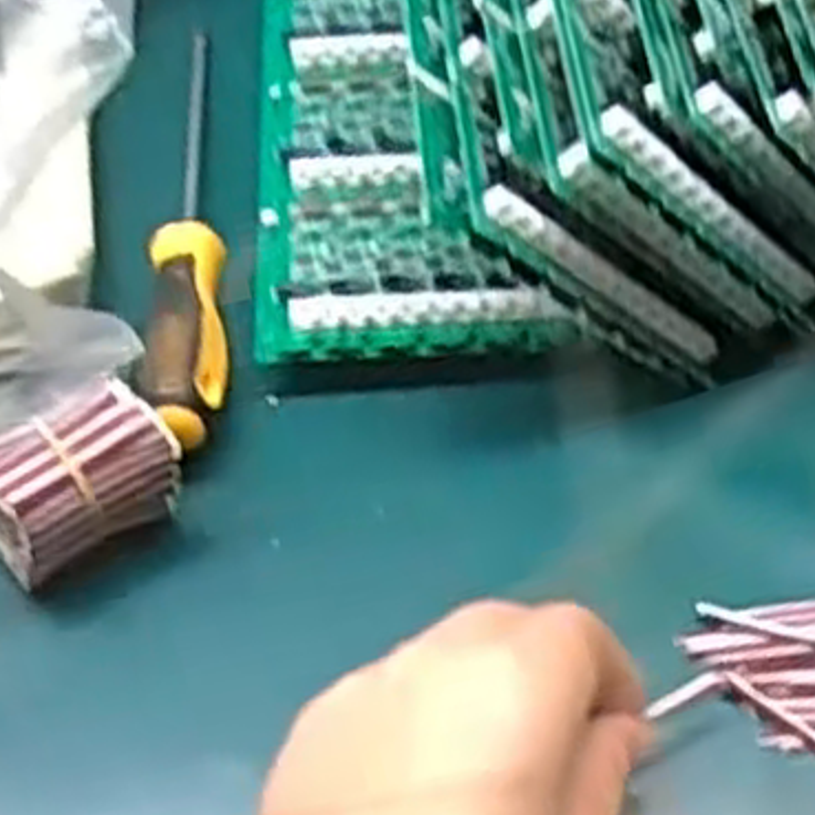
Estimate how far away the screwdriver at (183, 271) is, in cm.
53.0
